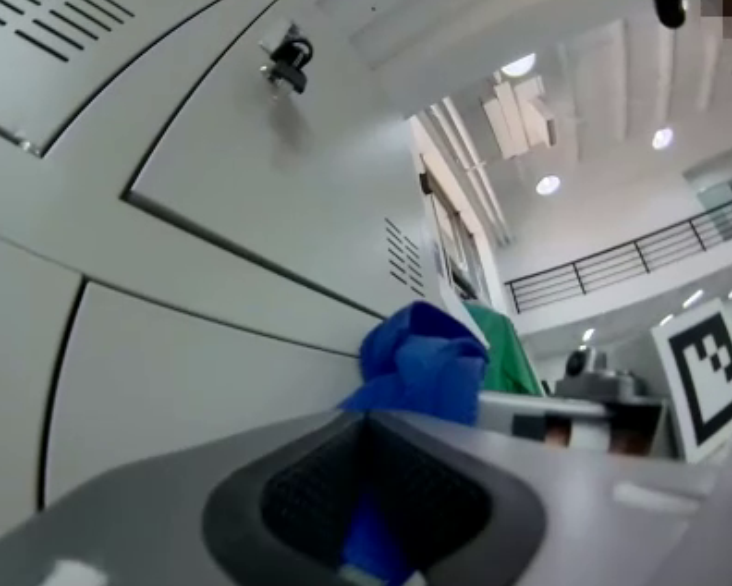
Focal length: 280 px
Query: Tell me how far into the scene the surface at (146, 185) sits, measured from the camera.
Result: 0.079m.
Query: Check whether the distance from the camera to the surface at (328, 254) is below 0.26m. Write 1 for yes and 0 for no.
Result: 1
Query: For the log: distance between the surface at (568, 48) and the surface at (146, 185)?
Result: 5.378m.
